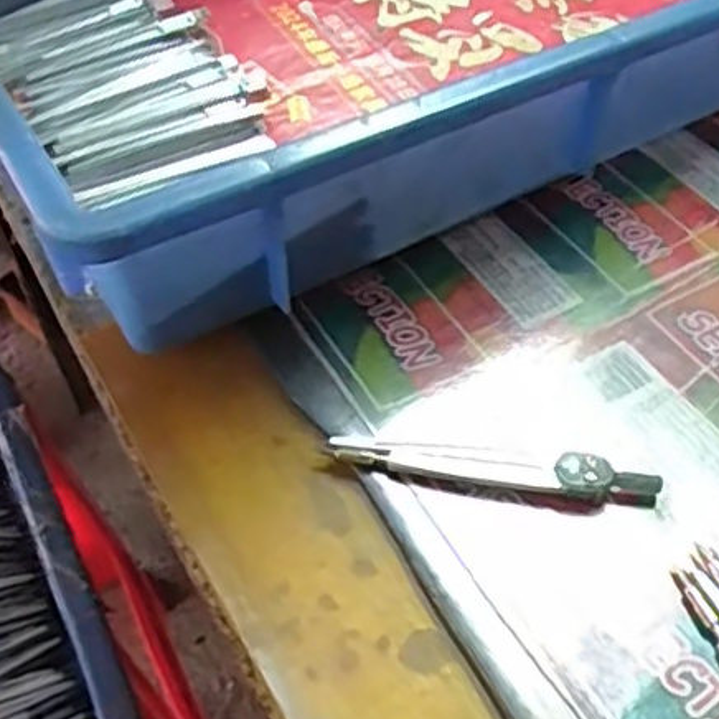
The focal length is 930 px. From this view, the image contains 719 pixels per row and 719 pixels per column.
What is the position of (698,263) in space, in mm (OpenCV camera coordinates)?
(140, -40, 374)

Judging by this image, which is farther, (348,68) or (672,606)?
(348,68)

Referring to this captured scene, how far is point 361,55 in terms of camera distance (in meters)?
0.476

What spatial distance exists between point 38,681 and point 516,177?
0.983 ft

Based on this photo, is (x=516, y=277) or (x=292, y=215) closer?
(x=292, y=215)

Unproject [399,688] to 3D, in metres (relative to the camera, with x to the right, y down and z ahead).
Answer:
(0.012, 0.093, 0.269)

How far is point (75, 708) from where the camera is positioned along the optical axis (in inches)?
16.28

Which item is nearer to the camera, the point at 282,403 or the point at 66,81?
the point at 282,403

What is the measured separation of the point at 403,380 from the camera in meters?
0.342

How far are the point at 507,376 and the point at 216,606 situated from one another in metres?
0.128

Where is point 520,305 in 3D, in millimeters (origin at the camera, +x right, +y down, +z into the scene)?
(64, -21, 364)

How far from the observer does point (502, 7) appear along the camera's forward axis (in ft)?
1.643

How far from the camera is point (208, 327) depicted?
0.351m

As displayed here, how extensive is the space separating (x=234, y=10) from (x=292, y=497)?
30.9 cm

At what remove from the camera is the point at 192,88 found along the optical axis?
1.366 ft

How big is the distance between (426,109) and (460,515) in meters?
0.137

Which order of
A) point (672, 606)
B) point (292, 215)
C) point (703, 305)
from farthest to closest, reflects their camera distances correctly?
point (703, 305) → point (292, 215) → point (672, 606)

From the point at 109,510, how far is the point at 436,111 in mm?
864

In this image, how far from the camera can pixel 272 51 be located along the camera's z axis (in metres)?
0.479

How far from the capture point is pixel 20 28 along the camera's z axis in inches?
18.86

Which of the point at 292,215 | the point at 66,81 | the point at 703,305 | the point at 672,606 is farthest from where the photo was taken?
the point at 66,81

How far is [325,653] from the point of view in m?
0.277

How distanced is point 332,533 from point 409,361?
3.02 inches
